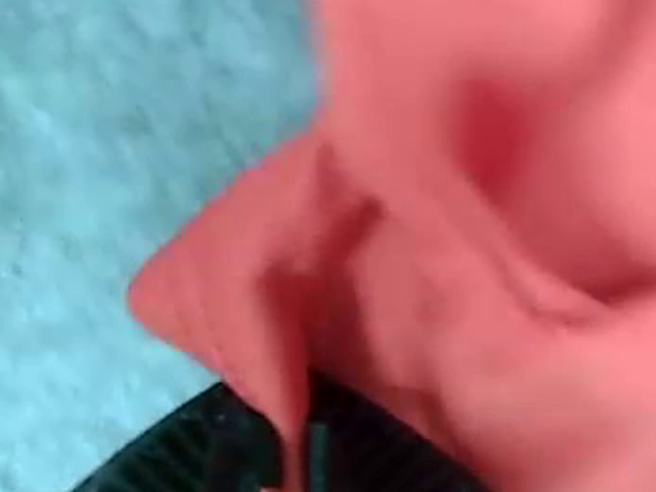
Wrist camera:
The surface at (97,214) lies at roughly 11.7 cm from the camera.
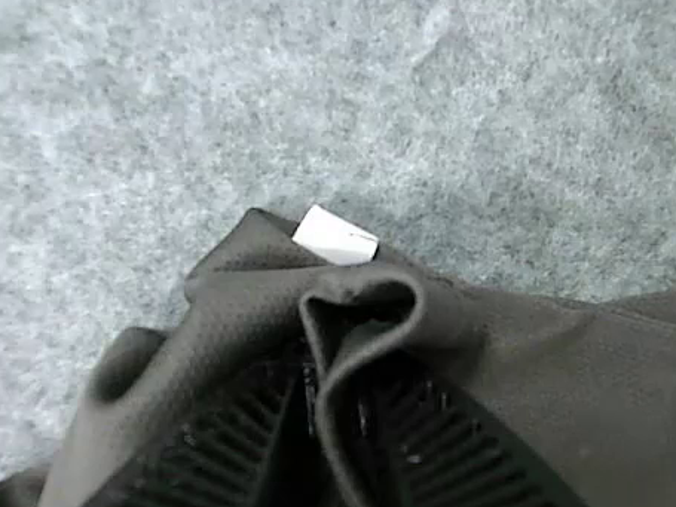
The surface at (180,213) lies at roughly 13.3 cm from the camera.
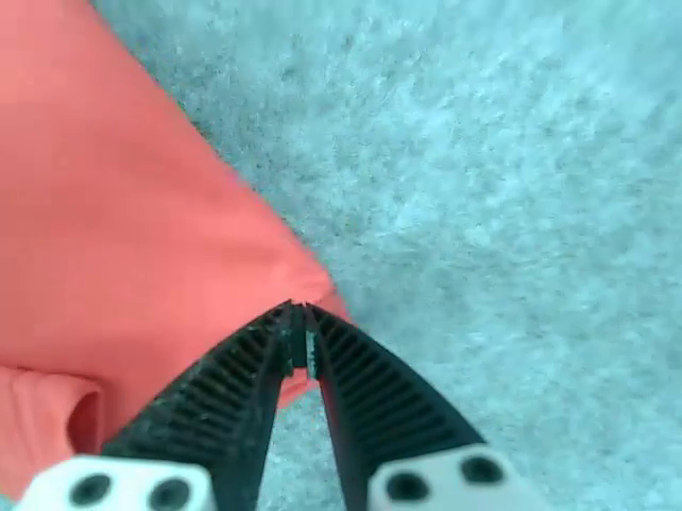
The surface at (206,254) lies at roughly 14.8 cm from the camera.
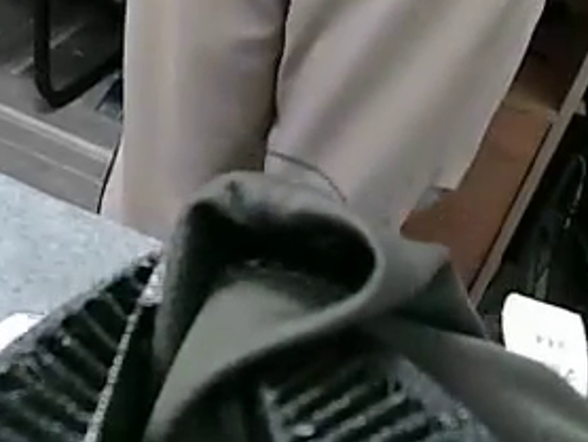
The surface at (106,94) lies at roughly 197.1 cm from the camera.
